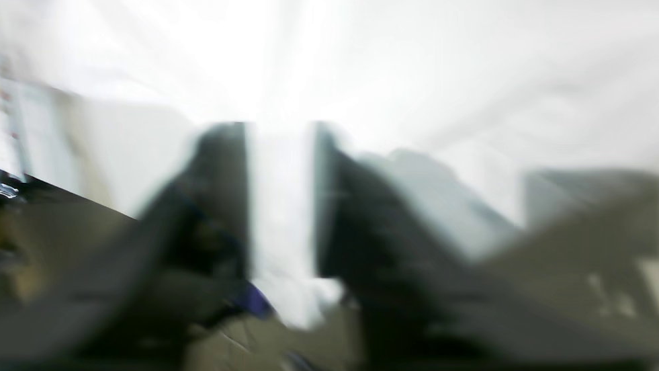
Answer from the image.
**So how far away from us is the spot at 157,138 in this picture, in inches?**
13.4

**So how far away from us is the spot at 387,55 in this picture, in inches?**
8.1

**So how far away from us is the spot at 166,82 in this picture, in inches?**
12.3

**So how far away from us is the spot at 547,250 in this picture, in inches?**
7.4

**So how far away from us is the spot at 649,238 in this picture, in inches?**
6.6

